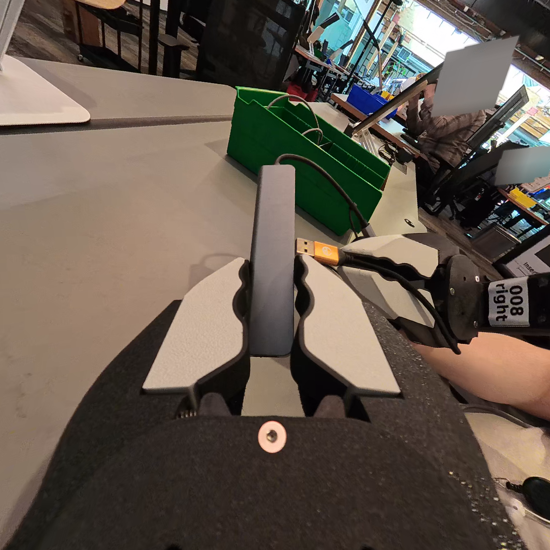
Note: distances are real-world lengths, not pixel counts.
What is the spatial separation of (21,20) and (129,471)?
3503mm

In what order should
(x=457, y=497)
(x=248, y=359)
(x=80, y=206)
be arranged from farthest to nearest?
(x=80, y=206), (x=248, y=359), (x=457, y=497)

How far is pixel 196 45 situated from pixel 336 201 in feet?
16.802

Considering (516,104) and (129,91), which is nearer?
(129,91)

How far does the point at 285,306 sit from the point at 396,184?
112.9 centimetres

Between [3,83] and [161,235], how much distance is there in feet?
0.922

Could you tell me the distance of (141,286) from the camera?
0.668 feet

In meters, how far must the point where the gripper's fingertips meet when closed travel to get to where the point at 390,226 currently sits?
0.530

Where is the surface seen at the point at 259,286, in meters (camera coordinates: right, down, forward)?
(-0.009, 0.007, 0.133)

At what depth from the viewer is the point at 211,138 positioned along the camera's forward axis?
17.38 inches

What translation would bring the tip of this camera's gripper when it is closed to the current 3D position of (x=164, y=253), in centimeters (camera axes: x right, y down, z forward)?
(-11.2, -1.3, 9.1)

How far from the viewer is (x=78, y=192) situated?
236mm

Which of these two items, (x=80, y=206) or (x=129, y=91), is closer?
(x=80, y=206)

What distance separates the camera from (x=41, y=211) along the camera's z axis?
20.5cm

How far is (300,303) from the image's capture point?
4.24 inches

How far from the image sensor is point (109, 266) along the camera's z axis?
20.2 centimetres

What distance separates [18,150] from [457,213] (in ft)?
17.956

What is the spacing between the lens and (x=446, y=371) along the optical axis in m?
0.292

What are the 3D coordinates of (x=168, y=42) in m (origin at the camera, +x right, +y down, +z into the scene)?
(-0.485, -1.060, 1.052)

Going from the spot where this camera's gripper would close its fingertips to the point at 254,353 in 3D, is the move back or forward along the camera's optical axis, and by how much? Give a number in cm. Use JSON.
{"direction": "back", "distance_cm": 2.4}

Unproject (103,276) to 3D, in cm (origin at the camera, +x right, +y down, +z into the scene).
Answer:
(-14.5, 0.1, 19.4)

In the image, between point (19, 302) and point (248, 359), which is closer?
point (248, 359)

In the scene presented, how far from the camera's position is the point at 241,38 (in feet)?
4.093

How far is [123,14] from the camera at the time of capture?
1748 millimetres

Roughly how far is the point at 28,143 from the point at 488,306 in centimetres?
48.2

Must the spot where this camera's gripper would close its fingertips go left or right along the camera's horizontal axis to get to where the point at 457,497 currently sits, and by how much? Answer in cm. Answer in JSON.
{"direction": "right", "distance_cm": 3.4}

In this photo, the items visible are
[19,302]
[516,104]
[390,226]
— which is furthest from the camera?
[516,104]
